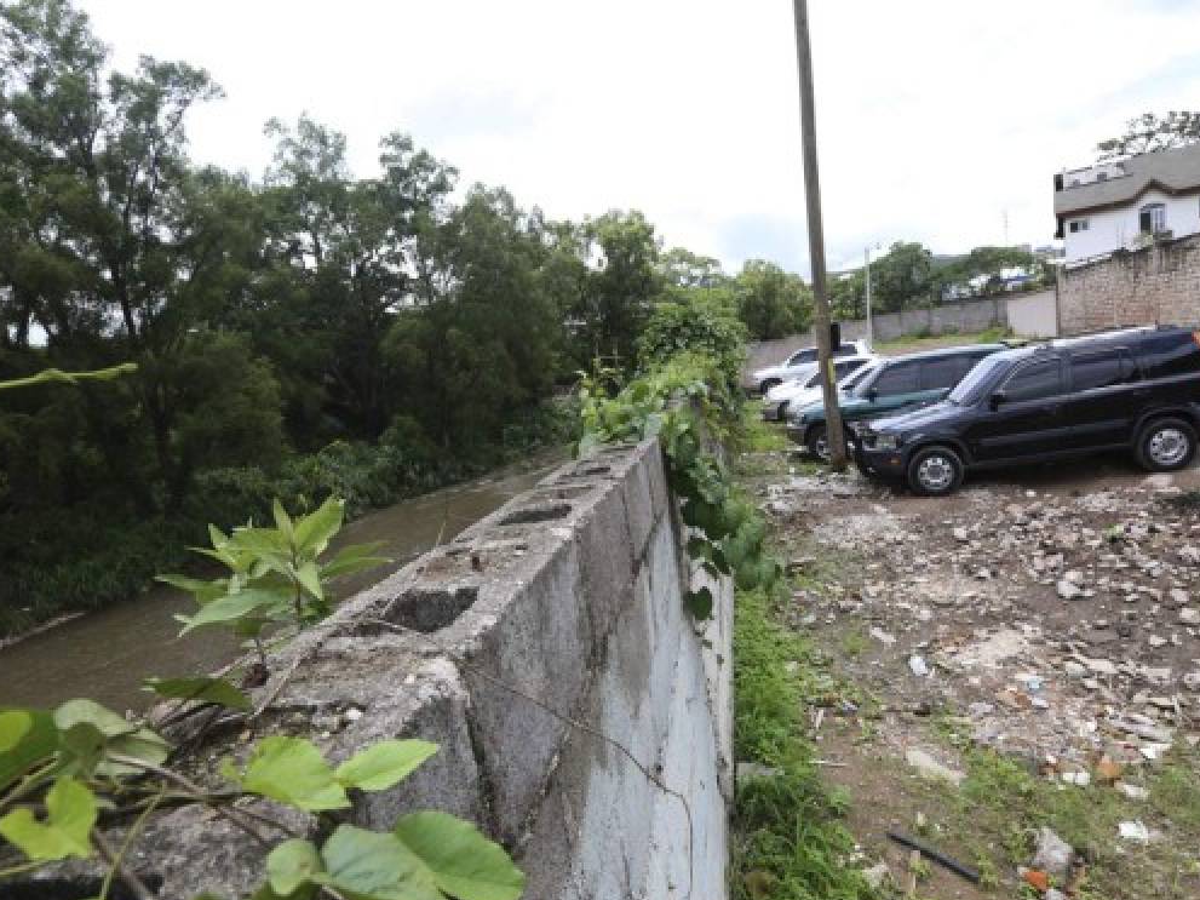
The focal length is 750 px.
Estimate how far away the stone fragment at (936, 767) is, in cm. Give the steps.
Edges: (904, 751), (960, 783)
True size: about 34.8 cm
Size in the image = sqrt((960 - 904)^2 + (783 - 751)^2) = 64 px
Depth = focal length * true size / size in the image = 750 * 34.8 / 64 = 407.8 cm
